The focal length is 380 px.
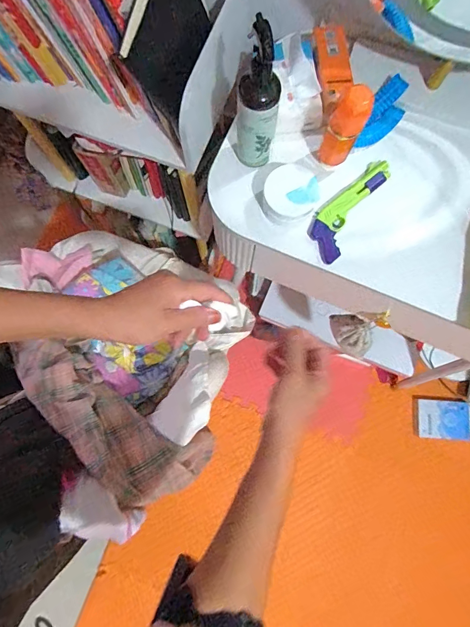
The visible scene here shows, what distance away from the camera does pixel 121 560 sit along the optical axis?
3.872 feet

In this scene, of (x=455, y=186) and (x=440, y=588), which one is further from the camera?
(x=440, y=588)

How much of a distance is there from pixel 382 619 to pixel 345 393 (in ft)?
2.192

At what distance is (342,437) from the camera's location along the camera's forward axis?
4.057ft

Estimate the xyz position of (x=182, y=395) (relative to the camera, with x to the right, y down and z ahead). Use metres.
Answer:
(-0.095, 0.148, 0.698)

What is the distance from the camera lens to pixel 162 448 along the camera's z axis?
61.4 centimetres

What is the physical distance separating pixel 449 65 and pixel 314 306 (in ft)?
2.184

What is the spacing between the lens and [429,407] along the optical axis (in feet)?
4.063

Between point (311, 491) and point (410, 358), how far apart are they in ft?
1.718

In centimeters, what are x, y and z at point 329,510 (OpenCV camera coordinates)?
(30.0, 62.0, 121.3)

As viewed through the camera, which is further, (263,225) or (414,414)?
(414,414)

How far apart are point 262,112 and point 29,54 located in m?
0.416

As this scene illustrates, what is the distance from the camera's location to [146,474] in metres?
0.609

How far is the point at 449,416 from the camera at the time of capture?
4.048ft

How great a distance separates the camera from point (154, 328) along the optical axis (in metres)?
0.358

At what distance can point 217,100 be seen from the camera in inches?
23.73

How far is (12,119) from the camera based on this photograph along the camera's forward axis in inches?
34.27

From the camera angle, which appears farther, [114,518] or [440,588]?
[440,588]

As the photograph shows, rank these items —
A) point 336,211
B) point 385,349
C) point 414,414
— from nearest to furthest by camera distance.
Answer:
1. point 336,211
2. point 385,349
3. point 414,414

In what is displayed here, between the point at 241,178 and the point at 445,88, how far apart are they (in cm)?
36.5

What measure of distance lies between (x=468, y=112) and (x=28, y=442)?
2.838ft

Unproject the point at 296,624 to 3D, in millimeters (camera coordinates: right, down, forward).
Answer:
(184, 928, 1147)

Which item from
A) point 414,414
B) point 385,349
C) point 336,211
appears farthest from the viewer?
point 414,414
